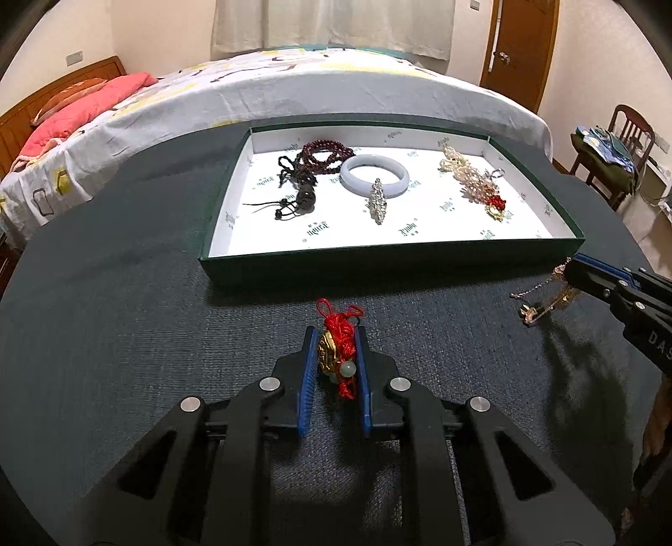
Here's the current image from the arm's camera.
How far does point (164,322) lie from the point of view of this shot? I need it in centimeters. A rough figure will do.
That's 14 cm.

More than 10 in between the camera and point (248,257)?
Nope.

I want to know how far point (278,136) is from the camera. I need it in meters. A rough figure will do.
Somewhere near 0.27 m.

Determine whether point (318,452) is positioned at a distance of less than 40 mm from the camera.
Nope.

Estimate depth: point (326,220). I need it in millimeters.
Estimated at 204 mm.

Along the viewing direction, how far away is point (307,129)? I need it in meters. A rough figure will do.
About 0.27 m.

